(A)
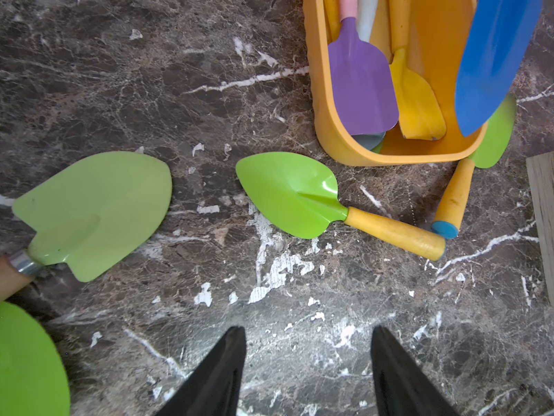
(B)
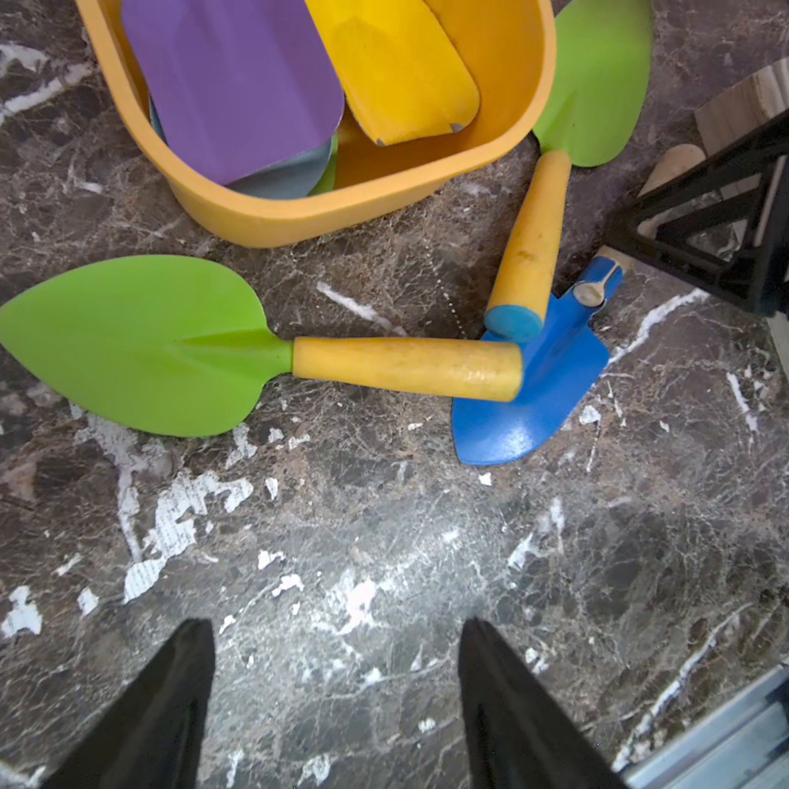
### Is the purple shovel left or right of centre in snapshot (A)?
right

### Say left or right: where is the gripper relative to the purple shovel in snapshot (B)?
right

